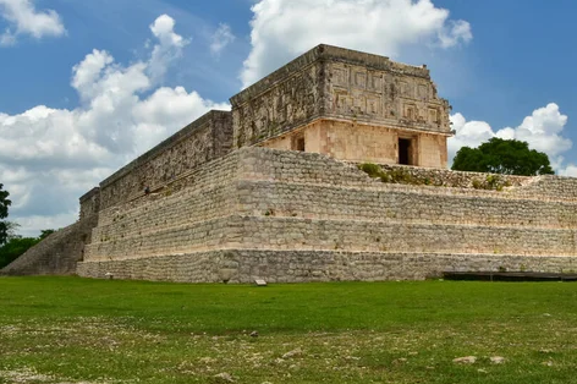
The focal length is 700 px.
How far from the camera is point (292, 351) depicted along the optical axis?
8136mm

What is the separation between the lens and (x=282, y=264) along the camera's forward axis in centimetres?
2133

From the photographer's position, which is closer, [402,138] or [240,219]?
[240,219]

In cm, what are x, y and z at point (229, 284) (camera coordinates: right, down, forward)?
(-171, 266, 2032)

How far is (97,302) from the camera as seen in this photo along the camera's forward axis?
15721 millimetres

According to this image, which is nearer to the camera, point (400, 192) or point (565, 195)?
point (400, 192)

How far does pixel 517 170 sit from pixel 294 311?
155 feet

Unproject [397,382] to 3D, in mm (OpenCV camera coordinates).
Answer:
(990, 1720, 6433)

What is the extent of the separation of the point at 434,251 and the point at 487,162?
111ft

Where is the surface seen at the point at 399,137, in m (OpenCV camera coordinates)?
(4.80, -2.37, 30.61)

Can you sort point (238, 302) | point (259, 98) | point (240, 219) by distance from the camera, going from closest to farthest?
point (238, 302) → point (240, 219) → point (259, 98)

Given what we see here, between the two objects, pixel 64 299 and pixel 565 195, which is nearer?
pixel 64 299

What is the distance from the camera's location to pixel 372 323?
1116 centimetres

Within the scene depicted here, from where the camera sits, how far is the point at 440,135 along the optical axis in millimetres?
31361

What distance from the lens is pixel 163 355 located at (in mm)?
8325

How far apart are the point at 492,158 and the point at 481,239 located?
3210 centimetres

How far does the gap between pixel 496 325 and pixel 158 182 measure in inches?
1429

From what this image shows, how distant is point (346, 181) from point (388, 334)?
1452 centimetres

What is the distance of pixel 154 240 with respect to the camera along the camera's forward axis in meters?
28.2

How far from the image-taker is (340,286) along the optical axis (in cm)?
1899

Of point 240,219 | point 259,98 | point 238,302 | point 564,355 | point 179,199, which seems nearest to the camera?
point 564,355

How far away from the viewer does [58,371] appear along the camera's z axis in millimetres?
7288

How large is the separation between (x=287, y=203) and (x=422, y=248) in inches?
209
